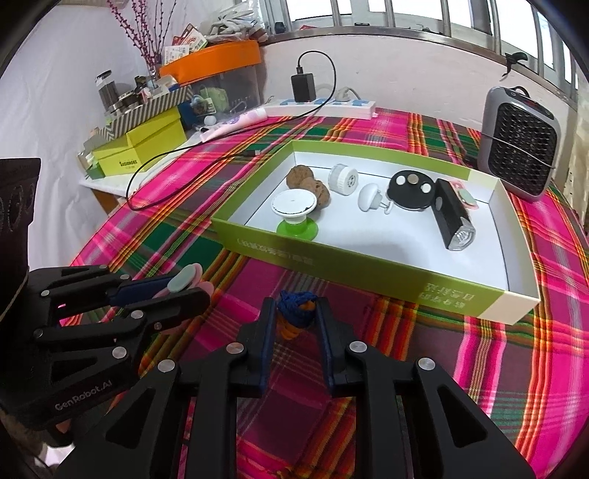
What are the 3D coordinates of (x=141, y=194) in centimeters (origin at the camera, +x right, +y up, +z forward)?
(-24.9, 8.7, 30.5)

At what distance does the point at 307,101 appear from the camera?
41.8 cm

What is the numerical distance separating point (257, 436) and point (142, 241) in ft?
0.750

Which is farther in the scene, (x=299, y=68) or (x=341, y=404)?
(x=299, y=68)

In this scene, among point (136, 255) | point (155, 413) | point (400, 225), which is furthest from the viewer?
point (136, 255)

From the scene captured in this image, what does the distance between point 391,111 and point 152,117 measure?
51.7cm

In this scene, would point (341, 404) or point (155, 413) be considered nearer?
point (155, 413)

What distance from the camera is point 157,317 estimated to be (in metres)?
0.100

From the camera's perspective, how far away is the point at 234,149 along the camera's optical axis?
33.9 cm

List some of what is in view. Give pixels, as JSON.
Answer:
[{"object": "soft blue-and-orange cord knot", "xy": [296, 311]}]

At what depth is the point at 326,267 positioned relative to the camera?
0.141 meters

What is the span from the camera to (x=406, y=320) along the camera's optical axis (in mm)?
124

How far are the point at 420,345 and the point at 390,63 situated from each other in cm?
58.8

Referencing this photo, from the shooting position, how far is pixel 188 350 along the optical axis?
130mm

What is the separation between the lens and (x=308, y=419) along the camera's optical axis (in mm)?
95

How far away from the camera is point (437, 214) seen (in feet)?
0.555

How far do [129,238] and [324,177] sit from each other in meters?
0.247

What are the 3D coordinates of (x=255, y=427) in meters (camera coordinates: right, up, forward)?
(-0.021, -0.100, 0.094)
